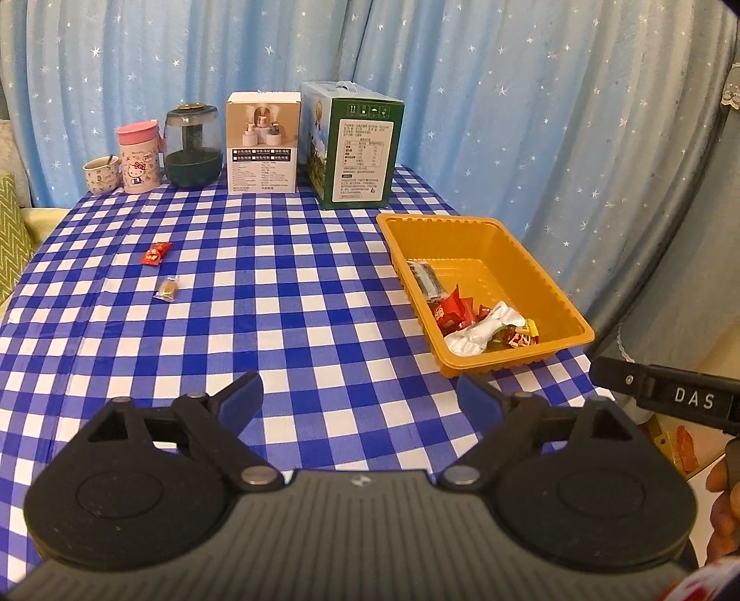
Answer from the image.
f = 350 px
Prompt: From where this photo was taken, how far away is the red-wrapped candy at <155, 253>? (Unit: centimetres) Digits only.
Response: 41.6

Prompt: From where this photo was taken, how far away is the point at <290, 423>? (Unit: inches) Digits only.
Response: 11.5

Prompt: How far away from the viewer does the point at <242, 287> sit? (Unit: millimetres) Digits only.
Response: 418

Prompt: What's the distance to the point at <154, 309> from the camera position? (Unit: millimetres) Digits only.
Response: 366

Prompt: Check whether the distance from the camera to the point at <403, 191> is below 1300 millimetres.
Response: Yes

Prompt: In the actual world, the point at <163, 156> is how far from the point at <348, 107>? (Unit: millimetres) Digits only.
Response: 393

